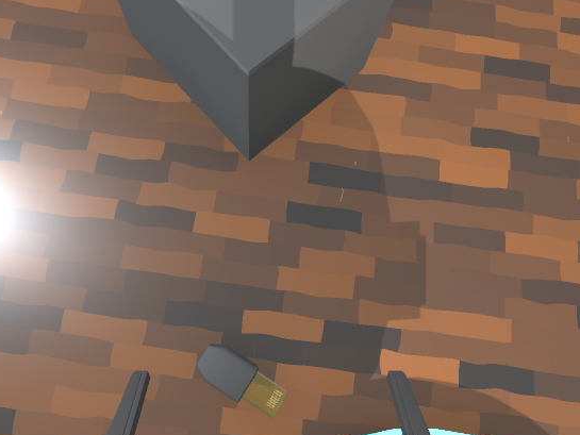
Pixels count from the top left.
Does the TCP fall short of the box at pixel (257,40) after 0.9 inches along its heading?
yes
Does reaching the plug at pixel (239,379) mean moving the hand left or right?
It's left for the plug at pixel (239,379).
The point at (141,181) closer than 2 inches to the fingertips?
no
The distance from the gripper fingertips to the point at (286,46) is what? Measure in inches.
I'd put it at 4 inches.
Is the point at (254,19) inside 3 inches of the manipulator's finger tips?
no
